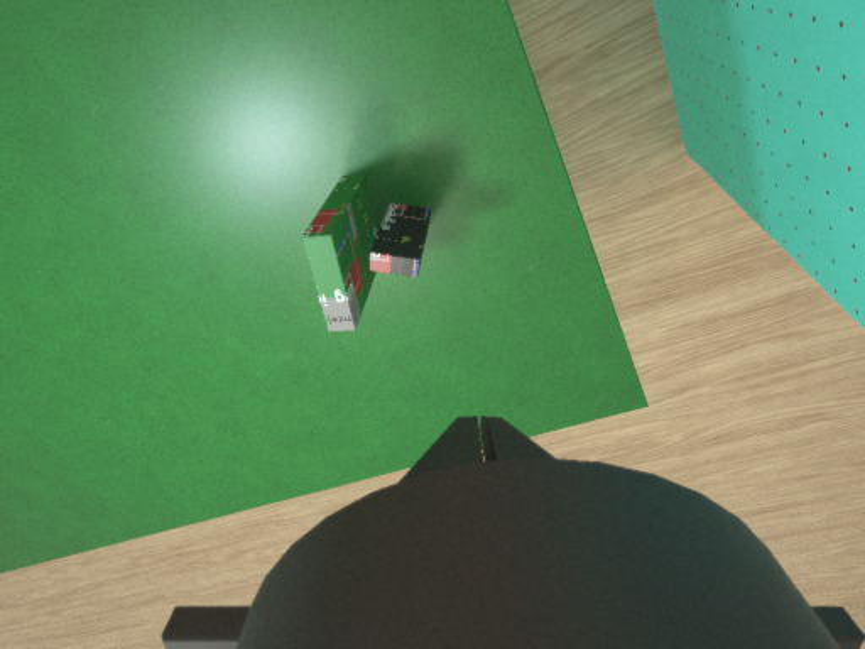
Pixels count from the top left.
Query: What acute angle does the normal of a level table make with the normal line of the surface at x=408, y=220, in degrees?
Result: 90°
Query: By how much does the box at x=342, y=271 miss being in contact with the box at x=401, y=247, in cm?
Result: 1.6 cm
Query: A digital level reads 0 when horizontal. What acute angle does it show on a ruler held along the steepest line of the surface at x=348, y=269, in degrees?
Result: 89°
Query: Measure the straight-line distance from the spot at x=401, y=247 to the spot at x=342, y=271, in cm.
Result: 6.7 cm
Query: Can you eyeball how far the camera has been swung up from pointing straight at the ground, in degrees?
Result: 35°
